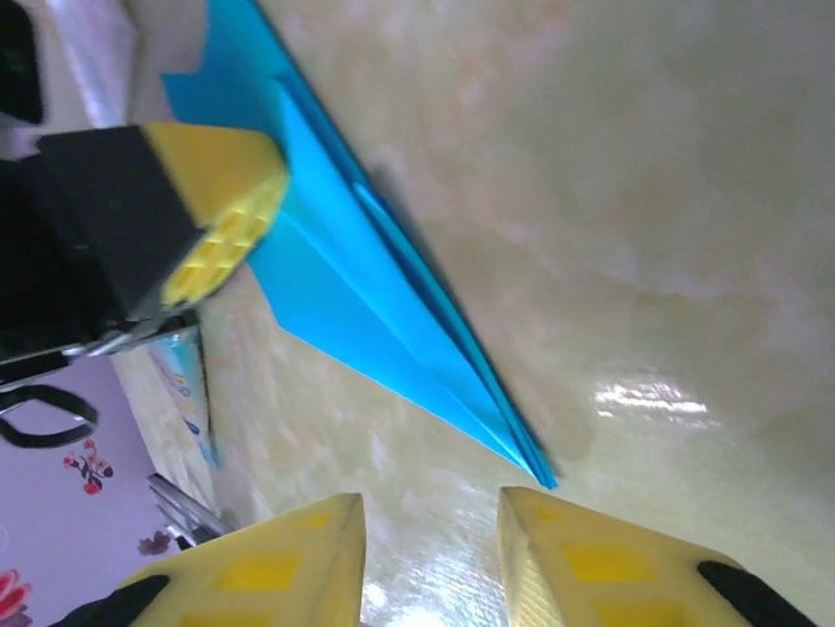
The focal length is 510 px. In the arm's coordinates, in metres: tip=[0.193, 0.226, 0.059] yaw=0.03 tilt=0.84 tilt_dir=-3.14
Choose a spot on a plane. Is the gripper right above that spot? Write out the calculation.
Plane: at (379, 306)
Spot straight below the gripper: (574, 410)
Gap right in the picture ~ -0.069 m
Gap up in the picture ~ 0.008 m
Picture right, in the arm's axes = (cos(yaw), sin(yaw)) = (cos(0.03), sin(0.03)) = (1.000, 0.030)
Picture up, in the arm's axes = (-sin(yaw), cos(yaw)) = (-0.030, 1.000)
Move = gap right * picture right + gap up * picture up = -0.069 * (1.000, 0.030) + 0.008 * (-0.030, 1.000) = (-0.069, 0.006) m
Goal = tip + move = (0.193, 0.226) + (-0.069, 0.006) = (0.124, 0.232) m
Length of the move = sqrt((-0.069)**2 + 0.006**2) = 0.069 m
Lined up (within 0.02 m)? 0.069 >= 0.02, so no
